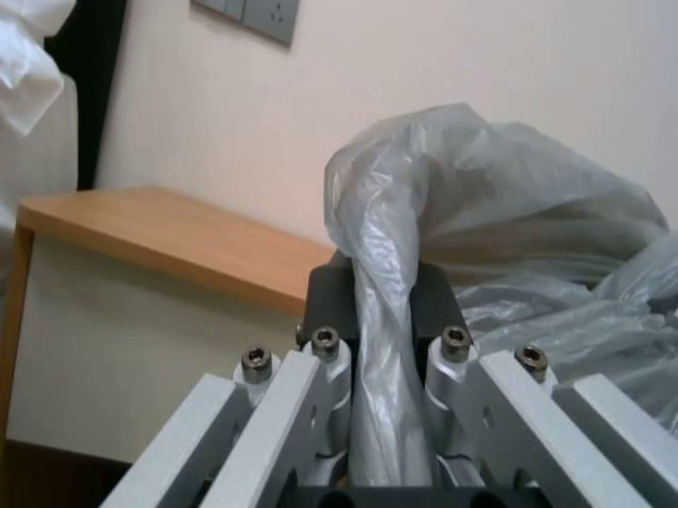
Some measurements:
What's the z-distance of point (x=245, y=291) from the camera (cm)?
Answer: 27.9 cm or so.
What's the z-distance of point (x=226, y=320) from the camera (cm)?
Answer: 29.1 cm or so.
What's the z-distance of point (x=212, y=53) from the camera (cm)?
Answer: 55.3 cm or so.
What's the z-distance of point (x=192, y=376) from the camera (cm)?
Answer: 29.4 cm or so.
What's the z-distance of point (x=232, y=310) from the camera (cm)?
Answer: 29.0 cm or so.
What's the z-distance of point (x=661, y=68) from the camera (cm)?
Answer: 68.4 cm or so.
